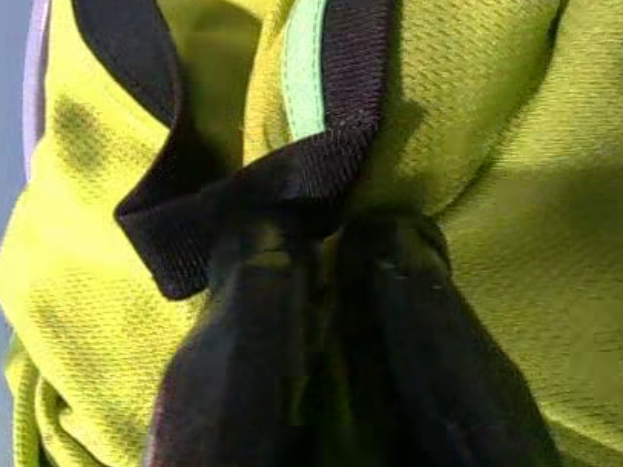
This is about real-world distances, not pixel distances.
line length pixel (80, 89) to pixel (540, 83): 0.088 metres.
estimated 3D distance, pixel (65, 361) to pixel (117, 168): 0.039 metres.
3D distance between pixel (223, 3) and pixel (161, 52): 0.019 metres.
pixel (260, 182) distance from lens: 0.088 metres.
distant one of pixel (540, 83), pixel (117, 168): Pixel (117, 168).
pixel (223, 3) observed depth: 0.122 metres.
